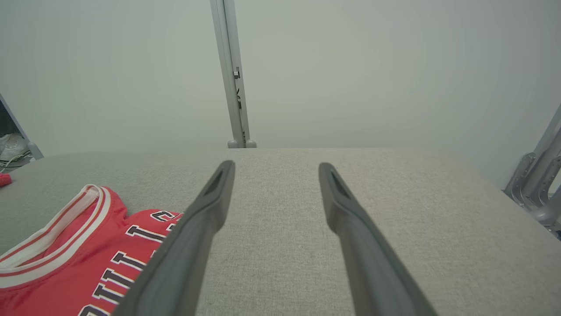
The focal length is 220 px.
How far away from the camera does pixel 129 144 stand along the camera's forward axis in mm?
879

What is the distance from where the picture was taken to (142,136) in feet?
2.793

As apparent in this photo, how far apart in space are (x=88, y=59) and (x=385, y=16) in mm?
957

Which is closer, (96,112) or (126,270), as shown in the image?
(126,270)

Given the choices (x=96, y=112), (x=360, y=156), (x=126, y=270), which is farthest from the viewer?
(x=96, y=112)

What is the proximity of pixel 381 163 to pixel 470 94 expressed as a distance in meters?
0.489

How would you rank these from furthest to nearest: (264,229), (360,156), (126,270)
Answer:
(360,156), (264,229), (126,270)

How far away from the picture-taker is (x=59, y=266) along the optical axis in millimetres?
222

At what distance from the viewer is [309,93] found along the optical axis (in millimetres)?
697

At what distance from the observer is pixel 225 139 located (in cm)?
81.5

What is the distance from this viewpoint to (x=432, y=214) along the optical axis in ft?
0.968

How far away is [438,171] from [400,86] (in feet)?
1.202

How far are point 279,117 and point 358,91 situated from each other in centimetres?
27.0

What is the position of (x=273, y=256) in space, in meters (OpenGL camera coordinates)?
(-0.007, -0.117, -0.248)

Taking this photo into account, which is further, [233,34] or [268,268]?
[233,34]

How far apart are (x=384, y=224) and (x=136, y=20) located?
2.767 ft

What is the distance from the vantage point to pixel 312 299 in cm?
21.0

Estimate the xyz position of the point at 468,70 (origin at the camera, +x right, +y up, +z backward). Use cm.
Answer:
(55.1, 24.7, -60.4)

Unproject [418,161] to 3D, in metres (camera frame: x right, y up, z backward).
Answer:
(0.278, -0.012, -0.424)

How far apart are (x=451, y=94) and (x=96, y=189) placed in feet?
2.931

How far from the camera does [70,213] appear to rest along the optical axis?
27.4 centimetres

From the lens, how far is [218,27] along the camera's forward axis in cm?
62.8

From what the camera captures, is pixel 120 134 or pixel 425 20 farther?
pixel 120 134
